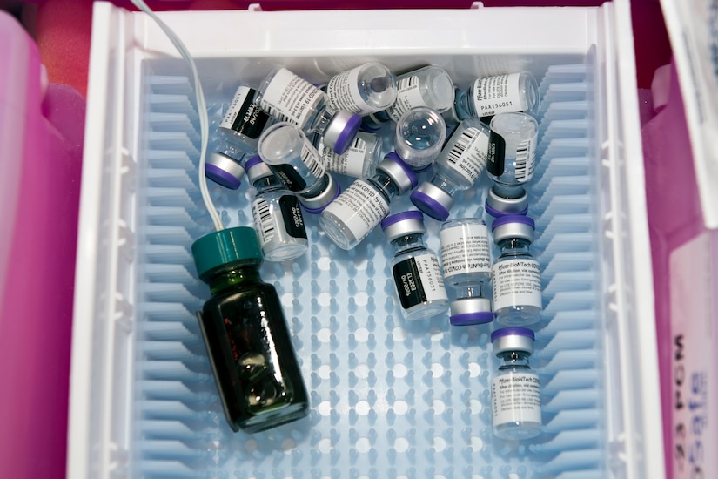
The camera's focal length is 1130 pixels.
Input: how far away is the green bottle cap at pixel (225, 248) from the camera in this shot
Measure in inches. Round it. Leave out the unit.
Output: 13
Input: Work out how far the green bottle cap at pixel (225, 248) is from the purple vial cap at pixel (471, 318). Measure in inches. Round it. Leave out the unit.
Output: 3
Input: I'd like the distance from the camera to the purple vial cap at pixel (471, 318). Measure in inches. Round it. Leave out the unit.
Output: 14
